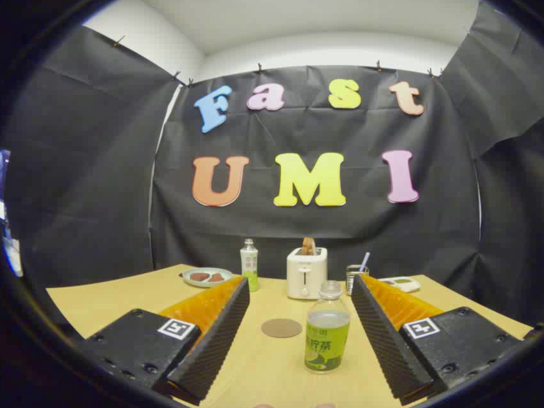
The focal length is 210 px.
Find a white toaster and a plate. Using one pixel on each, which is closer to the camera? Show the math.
White toaster: pixel (306, 272), depth ~ 58.5 cm
Plate: pixel (206, 276), depth ~ 68.6 cm
Comparison: 58.5 < 68.6
Answer: white toaster
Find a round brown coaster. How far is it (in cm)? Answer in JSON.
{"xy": [282, 328], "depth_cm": 38.6}
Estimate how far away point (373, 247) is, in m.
0.85
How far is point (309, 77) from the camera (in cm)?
104.4
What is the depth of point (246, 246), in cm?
66.4
